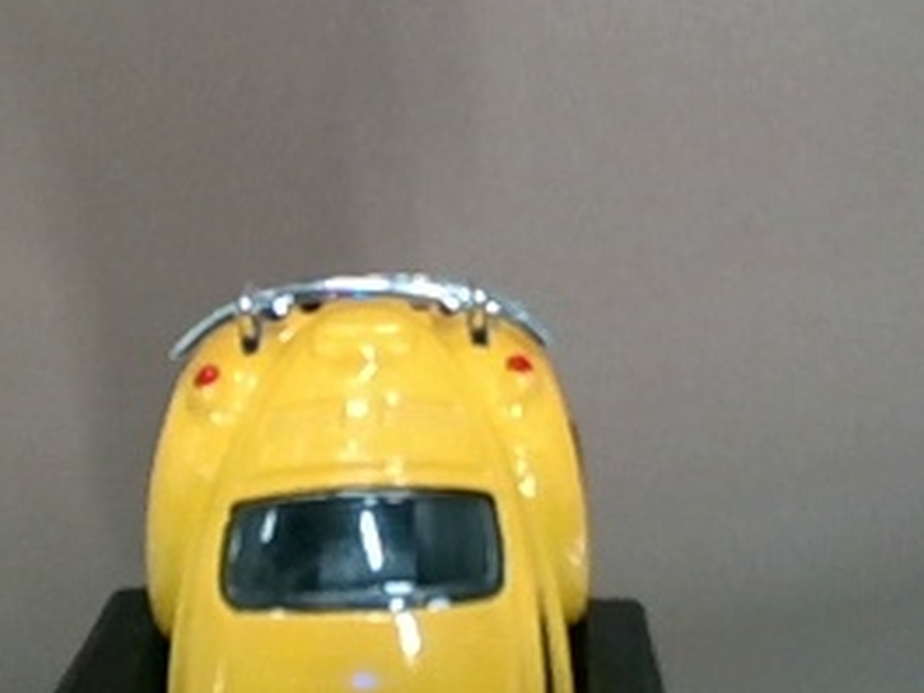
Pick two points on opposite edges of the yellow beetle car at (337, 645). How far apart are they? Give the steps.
Actual span ≈ 3.9 cm
Edge pixels: (173, 645), (568, 645)
Apparent span = 568 - 173 = 395 px
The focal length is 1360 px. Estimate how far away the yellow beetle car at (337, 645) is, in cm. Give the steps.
Distance = focal length × actual span / apparent span = 1360 × 3.9 / 395 = 13.4 cm
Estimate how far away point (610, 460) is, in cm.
24.3
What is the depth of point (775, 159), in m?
0.240
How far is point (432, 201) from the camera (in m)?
0.239
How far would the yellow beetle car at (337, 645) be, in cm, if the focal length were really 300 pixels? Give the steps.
Distance = focal length × actual span / apparent span = 300 × 3.9 / 395 = 3.0 cm
